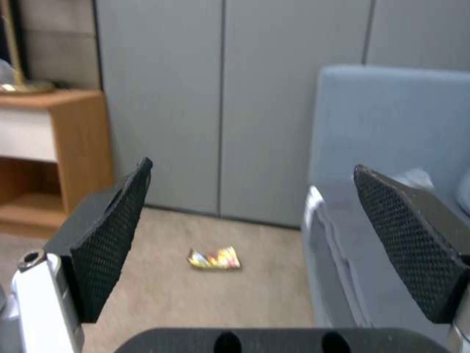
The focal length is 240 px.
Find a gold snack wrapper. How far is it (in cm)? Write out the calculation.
Pixel: (224, 259)
Opposite edges: (187, 259), (237, 257)
Apparent span = √((237 − 187)² + (259 − 257)²) = 50 px
Real span ≈ 18.7 cm
Distance = focal length × real span / apparent span = 240 × 18.7 / 50 = 89.8 cm
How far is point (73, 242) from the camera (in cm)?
7.6
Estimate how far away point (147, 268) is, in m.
0.88
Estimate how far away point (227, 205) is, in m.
1.17
